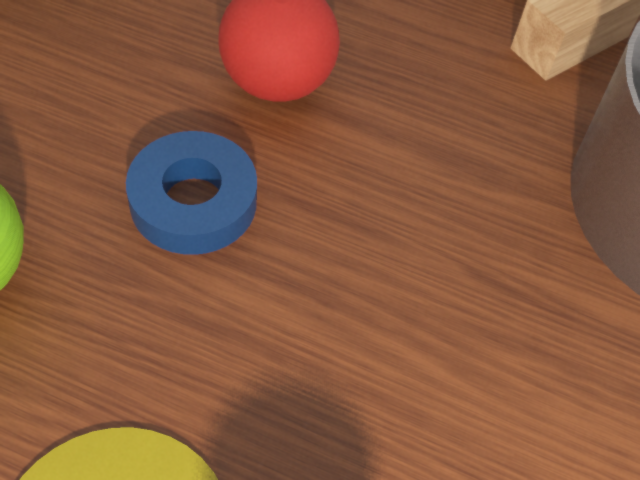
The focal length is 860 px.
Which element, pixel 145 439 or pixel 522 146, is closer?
pixel 145 439

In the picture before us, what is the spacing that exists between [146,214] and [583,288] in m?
0.239

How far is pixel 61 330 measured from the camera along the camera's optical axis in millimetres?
431

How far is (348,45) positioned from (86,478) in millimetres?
314

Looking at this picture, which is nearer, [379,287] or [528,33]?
[379,287]

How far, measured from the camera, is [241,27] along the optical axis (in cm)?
47.9

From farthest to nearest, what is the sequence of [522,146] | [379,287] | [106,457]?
[522,146] > [379,287] > [106,457]

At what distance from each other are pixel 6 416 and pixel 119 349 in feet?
0.198

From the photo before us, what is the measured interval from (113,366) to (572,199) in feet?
0.900

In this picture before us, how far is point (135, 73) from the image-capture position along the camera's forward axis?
1.738 ft

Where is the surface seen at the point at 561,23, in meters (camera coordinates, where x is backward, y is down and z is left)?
(-0.523, -0.132, -0.147)

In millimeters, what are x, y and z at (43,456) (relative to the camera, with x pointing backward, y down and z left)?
(-391, 99, 126)

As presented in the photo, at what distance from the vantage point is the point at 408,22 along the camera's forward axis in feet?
1.880

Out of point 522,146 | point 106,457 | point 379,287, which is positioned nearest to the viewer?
point 106,457

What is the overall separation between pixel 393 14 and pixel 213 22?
0.120 metres

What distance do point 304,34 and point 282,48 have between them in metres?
0.015

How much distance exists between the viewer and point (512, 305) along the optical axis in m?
0.458

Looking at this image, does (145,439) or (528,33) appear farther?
(528,33)

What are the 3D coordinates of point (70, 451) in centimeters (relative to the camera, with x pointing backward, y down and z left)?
(-39.3, 9.7, 11.4)

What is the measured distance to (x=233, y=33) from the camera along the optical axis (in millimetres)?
482

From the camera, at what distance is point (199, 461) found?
395mm

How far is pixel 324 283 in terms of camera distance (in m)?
0.457

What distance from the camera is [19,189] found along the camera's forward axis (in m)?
0.476
